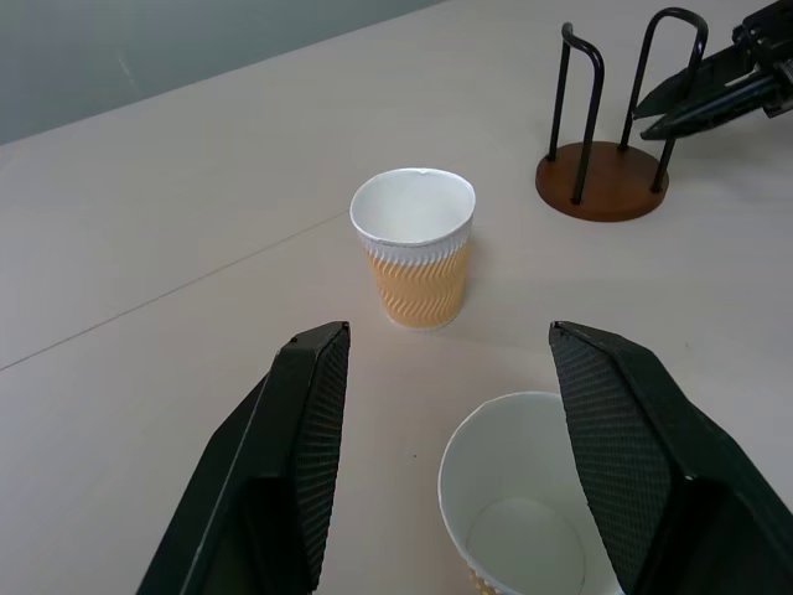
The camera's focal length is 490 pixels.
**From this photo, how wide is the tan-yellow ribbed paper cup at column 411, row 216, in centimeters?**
About 6.3 centimeters across.

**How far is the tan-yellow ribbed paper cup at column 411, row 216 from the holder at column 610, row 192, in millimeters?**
Just about 180 millimeters.

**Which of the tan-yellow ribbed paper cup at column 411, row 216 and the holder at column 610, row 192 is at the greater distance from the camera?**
the holder

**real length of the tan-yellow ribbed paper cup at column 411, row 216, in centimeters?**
I'd say 9.7 centimeters.

